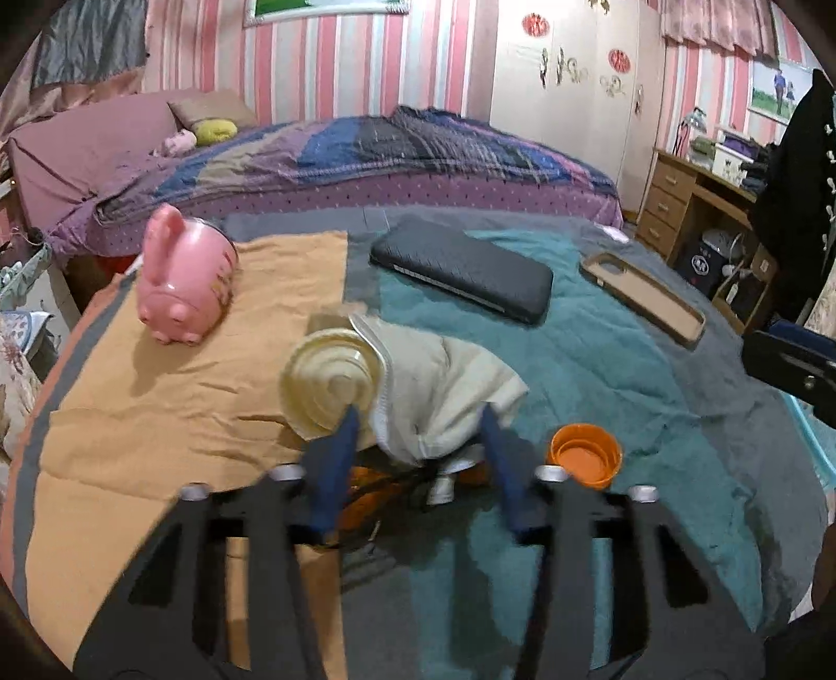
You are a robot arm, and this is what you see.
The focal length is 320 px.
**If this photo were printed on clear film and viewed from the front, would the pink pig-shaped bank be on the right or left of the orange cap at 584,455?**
Left.

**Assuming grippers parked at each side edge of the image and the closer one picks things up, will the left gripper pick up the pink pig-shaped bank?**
Yes.

